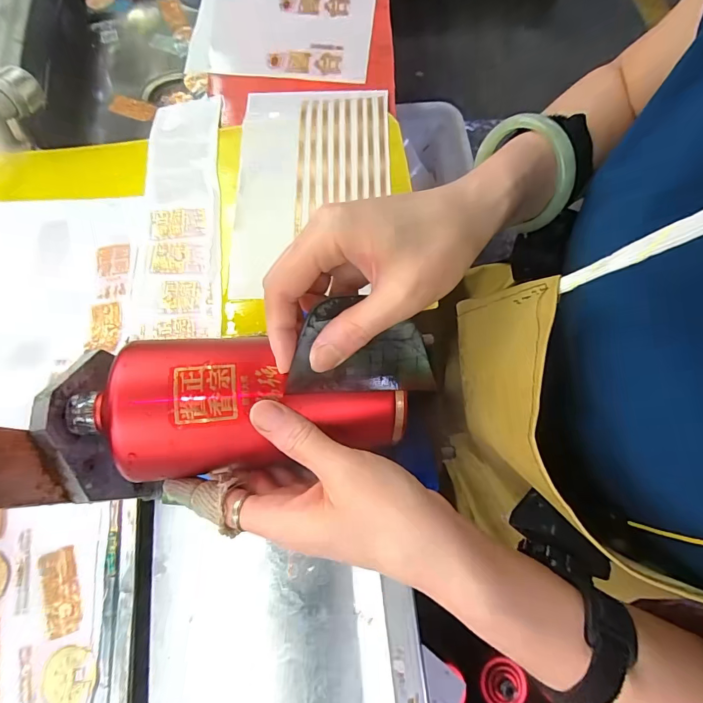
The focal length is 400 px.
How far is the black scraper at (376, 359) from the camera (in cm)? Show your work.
Edge pixels: (287, 375), (432, 371)
Actual size: about 8.5 cm
Size in pixels = sqrt((432 - 287)^2 + (375 - 371)^2) = 145 px
Distance from the camera = focal length * actual size / size in pixels = 400 * 8.5 / 145 = 23.4 cm
